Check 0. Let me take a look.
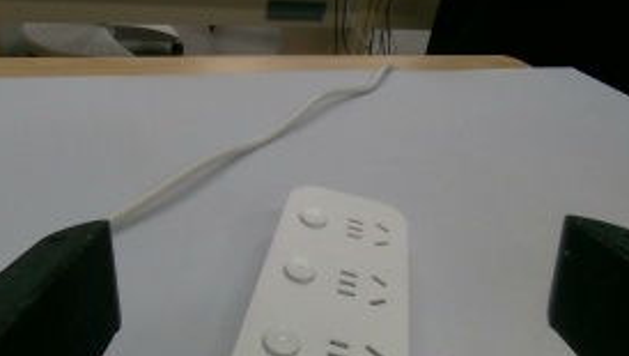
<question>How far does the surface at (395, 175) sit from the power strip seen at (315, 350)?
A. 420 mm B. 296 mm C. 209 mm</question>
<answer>C</answer>
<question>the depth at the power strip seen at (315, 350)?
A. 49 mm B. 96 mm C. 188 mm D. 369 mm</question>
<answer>C</answer>
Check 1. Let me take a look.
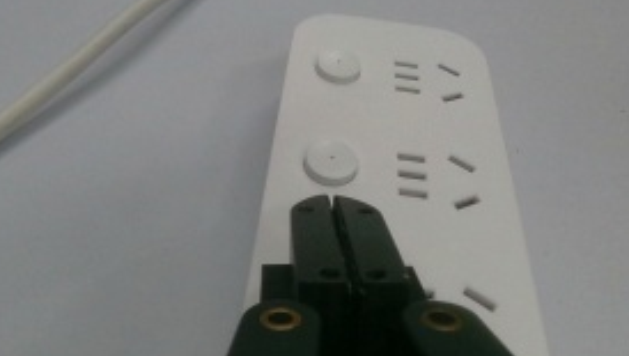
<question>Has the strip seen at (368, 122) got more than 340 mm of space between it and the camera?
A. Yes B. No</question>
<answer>B</answer>
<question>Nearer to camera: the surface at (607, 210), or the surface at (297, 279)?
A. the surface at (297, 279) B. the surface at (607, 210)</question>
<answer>A</answer>
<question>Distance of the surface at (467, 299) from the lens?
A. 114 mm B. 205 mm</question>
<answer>A</answer>
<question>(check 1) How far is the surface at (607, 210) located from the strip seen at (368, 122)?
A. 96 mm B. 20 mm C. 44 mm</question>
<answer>A</answer>
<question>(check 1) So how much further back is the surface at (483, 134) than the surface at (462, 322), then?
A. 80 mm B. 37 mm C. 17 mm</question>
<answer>A</answer>
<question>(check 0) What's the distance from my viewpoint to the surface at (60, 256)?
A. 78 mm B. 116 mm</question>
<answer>A</answer>
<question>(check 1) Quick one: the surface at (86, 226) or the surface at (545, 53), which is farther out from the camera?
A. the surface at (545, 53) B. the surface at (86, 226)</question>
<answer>A</answer>
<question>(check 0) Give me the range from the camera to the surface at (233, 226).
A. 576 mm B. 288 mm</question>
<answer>B</answer>
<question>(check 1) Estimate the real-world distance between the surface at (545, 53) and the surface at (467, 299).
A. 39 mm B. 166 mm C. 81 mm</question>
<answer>B</answer>
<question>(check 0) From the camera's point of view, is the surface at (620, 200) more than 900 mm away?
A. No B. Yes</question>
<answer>A</answer>
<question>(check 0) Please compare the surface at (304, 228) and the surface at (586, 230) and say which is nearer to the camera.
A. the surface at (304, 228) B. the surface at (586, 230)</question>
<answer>B</answer>
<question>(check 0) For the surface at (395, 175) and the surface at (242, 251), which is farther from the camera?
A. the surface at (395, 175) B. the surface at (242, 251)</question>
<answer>A</answer>
